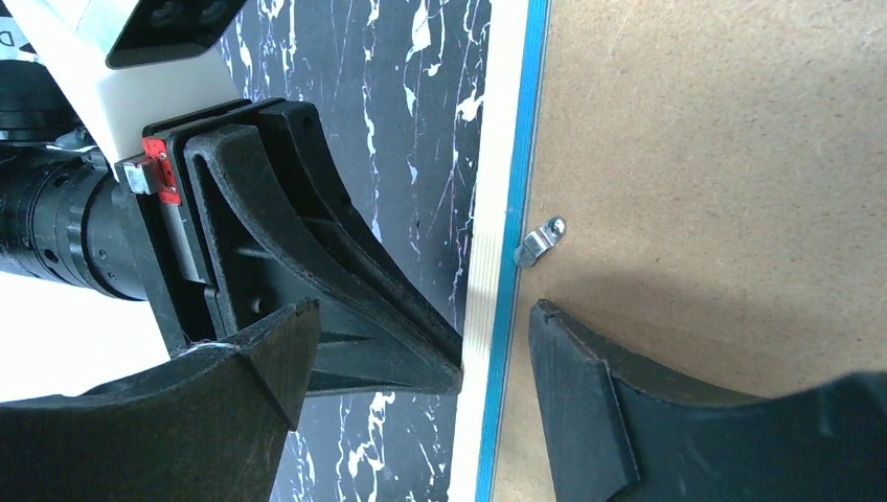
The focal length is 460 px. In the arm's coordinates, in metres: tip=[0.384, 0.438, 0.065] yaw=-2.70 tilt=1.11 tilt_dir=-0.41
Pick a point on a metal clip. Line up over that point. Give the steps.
Metal clip: pixel (543, 237)
Going straight down, the gripper lands at: (473, 299)
Error right in the image ≈ 0.025 m
Error up in the image ≈ 0.024 m
Image right, in the arm's axes = (cos(yaw), sin(yaw)) = (cos(-2.70), sin(-2.70)) = (-0.904, -0.427)
Image up, in the arm's axes = (-sin(yaw), cos(yaw)) = (0.427, -0.904)
Move = error right · image right + error up · image up = 0.025 · (-0.904, -0.427) + 0.024 · (0.427, -0.904) = (-0.012, -0.032) m
Target = tip + move = (0.384, 0.438) + (-0.012, -0.032) = (0.372, 0.406) m
Length of the move = √((-0.012)² + (-0.032)²) = 0.034 m
Lined up already (within 0.02 m)? 0.034 ≥ 0.02, so no
